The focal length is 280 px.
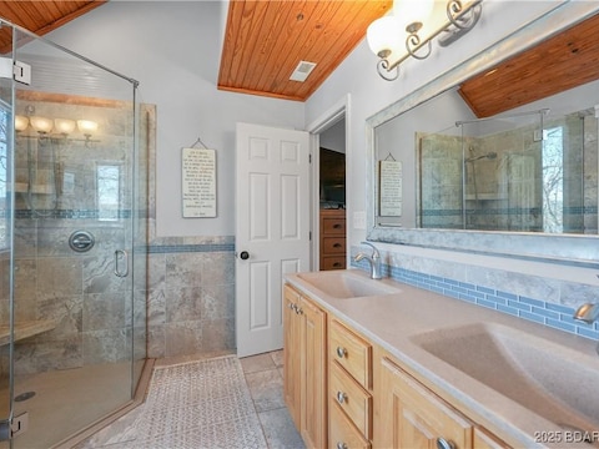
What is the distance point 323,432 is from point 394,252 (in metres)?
0.91

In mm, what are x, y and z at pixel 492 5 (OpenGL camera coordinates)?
(682, 780, -1047)

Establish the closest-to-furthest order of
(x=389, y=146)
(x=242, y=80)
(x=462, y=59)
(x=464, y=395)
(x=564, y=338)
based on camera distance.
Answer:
1. (x=464, y=395)
2. (x=564, y=338)
3. (x=462, y=59)
4. (x=389, y=146)
5. (x=242, y=80)

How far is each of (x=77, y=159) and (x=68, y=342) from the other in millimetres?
1403

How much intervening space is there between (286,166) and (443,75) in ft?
4.91

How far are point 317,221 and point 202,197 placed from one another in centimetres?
107

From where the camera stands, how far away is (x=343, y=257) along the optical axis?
3.44 m

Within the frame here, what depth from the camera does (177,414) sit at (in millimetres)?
1646

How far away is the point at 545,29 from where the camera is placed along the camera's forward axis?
2.92ft

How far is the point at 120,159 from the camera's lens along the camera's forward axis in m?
2.16

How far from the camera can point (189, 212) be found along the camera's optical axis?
95.5 inches

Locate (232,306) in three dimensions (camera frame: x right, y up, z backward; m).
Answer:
(-0.62, -0.75, -2.56)

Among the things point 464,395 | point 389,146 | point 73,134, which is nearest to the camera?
point 464,395

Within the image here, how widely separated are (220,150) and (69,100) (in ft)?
3.76

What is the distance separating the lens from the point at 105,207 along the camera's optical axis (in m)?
2.12

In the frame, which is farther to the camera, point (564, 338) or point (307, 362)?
point (307, 362)

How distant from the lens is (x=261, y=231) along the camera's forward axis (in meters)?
2.45

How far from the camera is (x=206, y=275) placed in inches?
97.9

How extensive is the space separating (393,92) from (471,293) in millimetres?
1077

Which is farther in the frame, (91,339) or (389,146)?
(91,339)

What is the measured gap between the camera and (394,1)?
1374mm

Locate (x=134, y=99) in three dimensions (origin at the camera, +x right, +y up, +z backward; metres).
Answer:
(-1.35, 1.02, -2.22)

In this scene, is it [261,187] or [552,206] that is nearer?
[552,206]
